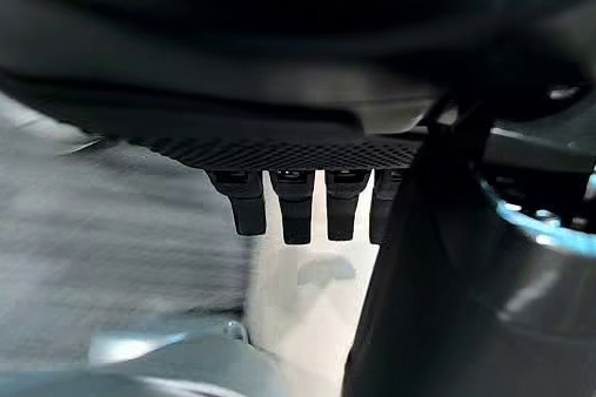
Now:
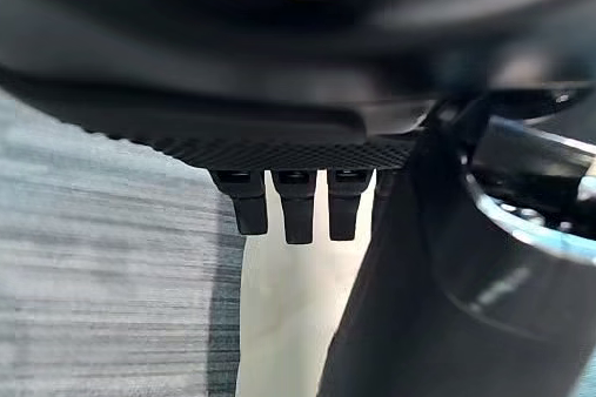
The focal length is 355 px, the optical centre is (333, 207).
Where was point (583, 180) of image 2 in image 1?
on the gripper
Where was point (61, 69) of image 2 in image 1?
on the gripper
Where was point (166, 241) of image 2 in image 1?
hidden
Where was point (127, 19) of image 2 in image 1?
on the gripper
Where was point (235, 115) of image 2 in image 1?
on the gripper
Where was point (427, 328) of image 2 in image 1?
on the gripper
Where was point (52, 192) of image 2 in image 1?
hidden
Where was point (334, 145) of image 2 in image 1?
on the gripper
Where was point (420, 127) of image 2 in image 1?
on the gripper
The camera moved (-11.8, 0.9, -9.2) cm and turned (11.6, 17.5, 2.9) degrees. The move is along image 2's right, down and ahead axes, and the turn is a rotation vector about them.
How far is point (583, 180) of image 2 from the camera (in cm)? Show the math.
In image 1: it moves with the camera, so can't triangulate
Depth by eye ≈ 6.2 cm
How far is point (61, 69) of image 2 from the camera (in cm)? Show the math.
In image 1: it moves with the camera, so can't triangulate
Depth by eye ≈ 5.2 cm
